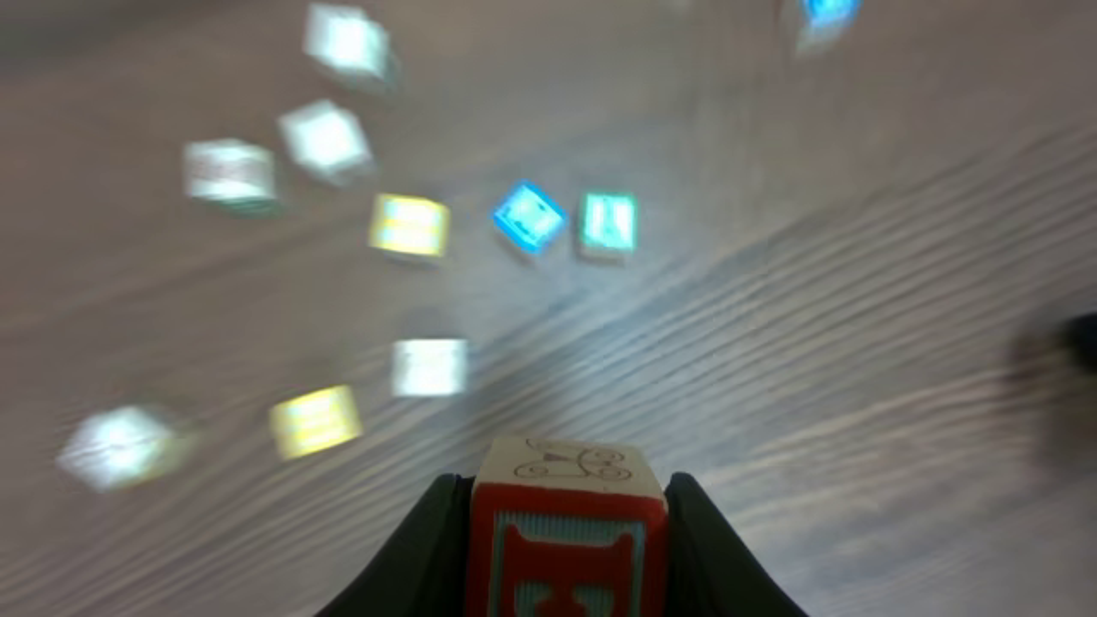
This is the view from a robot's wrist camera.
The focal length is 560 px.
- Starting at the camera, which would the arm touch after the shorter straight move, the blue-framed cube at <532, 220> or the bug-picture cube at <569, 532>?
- the bug-picture cube
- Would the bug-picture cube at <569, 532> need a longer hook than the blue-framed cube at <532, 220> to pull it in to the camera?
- no
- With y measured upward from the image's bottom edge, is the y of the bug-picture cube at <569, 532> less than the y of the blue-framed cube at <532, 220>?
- yes
